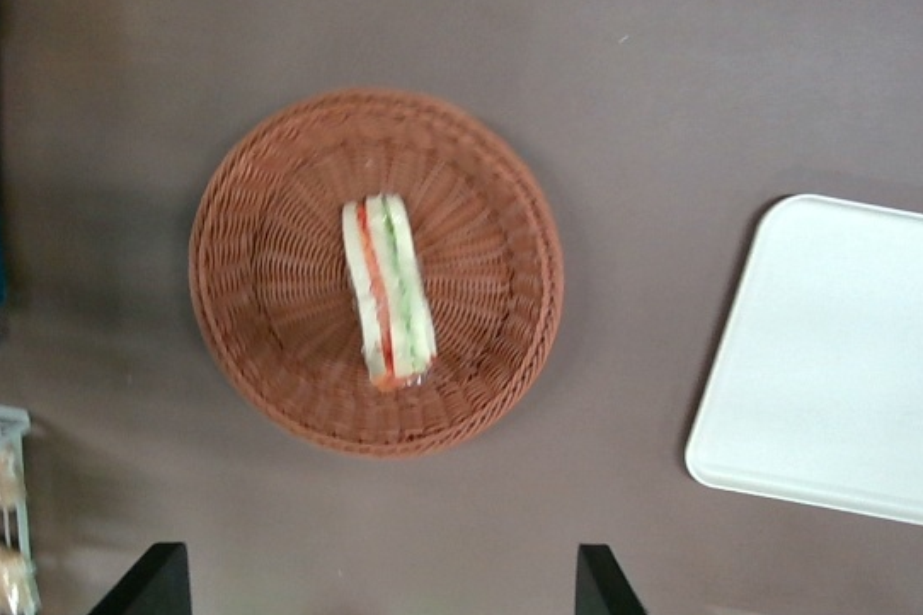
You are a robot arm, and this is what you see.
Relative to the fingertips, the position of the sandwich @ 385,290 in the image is higher.
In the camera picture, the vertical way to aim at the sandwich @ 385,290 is up.
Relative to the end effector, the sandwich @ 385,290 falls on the left.
